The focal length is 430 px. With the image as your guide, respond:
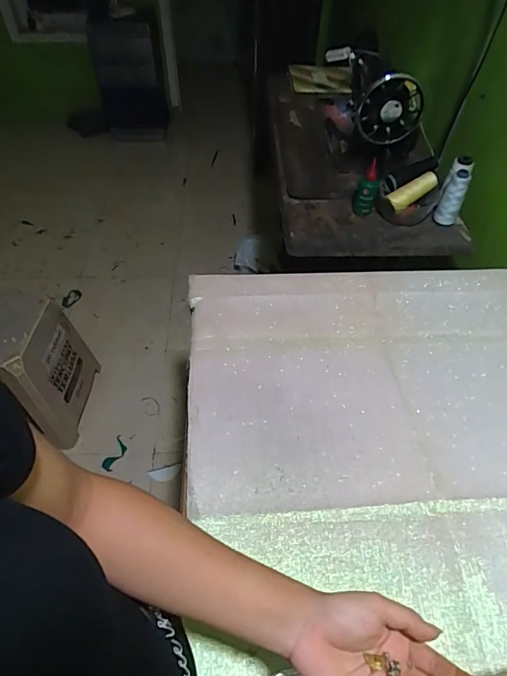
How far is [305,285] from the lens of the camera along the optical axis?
31.09 inches

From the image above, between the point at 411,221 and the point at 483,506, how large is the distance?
0.607m

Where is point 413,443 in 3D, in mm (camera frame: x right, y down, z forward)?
(225, 148, 605)

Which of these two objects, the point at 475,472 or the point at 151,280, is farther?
the point at 151,280

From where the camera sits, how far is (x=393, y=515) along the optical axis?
1.769 feet

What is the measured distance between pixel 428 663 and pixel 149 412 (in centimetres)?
126.2

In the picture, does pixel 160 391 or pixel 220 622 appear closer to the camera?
pixel 220 622

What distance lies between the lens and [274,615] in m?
0.325

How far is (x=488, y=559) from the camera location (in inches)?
20.15

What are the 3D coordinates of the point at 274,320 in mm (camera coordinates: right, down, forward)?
(36, -31, 742)

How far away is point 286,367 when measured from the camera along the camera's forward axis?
682 mm

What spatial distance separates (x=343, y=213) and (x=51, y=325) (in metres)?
0.888

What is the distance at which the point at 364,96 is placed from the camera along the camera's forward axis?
874 mm

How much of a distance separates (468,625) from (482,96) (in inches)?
39.20

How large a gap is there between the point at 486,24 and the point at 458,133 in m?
0.209

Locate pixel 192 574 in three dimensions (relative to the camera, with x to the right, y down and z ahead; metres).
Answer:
(-0.048, 0.184, 0.334)

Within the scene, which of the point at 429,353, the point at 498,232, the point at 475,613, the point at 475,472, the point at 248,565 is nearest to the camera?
the point at 248,565

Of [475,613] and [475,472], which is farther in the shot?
[475,472]

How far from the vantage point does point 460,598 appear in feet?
1.590

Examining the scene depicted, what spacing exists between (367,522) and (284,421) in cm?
17.0

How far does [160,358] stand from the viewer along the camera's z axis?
1.645 meters

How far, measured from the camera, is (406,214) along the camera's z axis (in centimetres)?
91.8

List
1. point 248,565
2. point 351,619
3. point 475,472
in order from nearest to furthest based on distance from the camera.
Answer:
point 351,619 < point 248,565 < point 475,472
